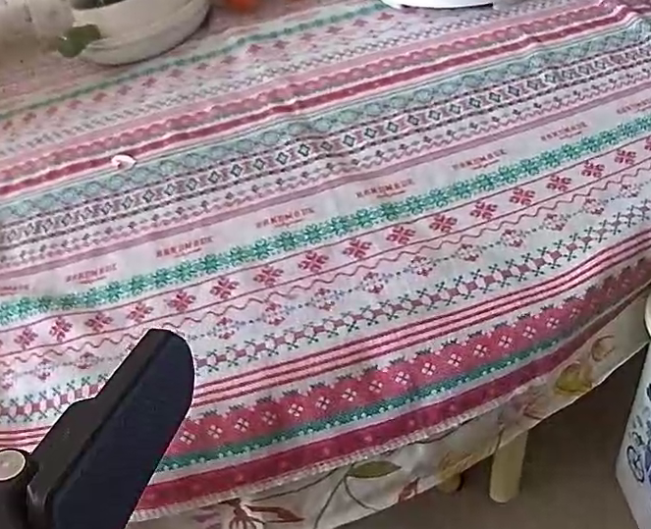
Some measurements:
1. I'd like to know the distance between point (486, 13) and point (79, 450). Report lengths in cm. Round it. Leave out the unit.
58
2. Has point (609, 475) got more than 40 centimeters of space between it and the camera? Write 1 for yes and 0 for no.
1
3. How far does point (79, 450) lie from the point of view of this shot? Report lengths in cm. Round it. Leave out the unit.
9
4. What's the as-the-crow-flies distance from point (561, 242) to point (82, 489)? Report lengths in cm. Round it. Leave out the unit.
31
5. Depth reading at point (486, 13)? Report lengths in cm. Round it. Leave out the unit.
55
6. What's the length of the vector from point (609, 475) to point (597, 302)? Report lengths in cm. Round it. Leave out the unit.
31
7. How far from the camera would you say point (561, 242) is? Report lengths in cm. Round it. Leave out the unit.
34
